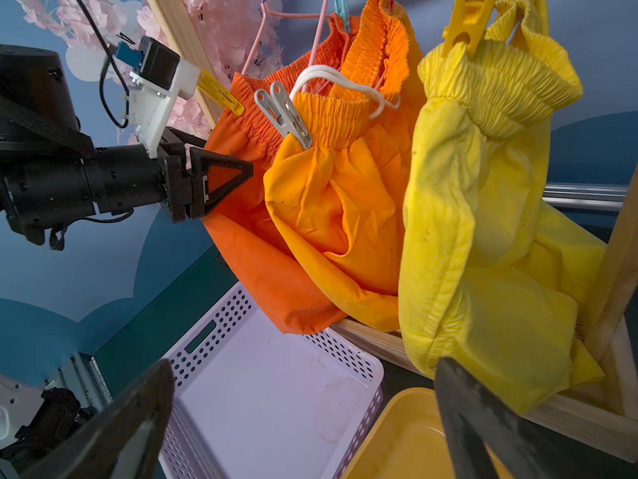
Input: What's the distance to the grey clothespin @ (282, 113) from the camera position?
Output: About 20.8 centimetres.
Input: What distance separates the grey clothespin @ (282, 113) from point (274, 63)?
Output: About 48.1 centimetres.
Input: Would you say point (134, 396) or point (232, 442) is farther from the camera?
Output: Point (232, 442).
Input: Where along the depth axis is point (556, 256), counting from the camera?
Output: About 43.2 centimetres.
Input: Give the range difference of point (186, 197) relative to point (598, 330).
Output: About -10.5 centimetres.
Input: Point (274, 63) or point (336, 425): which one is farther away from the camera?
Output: Point (274, 63).
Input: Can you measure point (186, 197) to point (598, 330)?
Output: About 49.1 centimetres.
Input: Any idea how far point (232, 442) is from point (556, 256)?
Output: About 56.1 centimetres.
